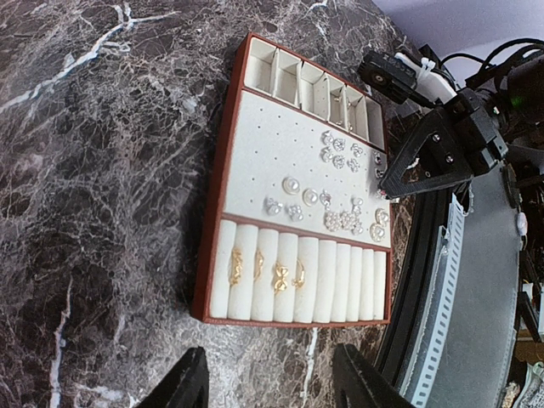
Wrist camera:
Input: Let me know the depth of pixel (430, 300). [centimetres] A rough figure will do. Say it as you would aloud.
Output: Twenty-eight centimetres.
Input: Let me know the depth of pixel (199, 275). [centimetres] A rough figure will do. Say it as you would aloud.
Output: Sixteen centimetres.
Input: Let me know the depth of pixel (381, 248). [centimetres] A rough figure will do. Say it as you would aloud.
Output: Twenty-two centimetres.
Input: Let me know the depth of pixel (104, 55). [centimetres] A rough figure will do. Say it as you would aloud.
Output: Seventeen centimetres.
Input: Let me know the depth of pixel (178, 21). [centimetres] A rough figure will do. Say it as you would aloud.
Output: Twenty centimetres.
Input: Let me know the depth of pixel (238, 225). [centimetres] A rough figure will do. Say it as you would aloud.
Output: Seventeen centimetres.
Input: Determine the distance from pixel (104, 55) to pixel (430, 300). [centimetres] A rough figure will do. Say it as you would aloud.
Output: Thirty-nine centimetres.
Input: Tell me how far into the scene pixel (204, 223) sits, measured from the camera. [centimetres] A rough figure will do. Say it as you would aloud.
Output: Seventeen centimetres.
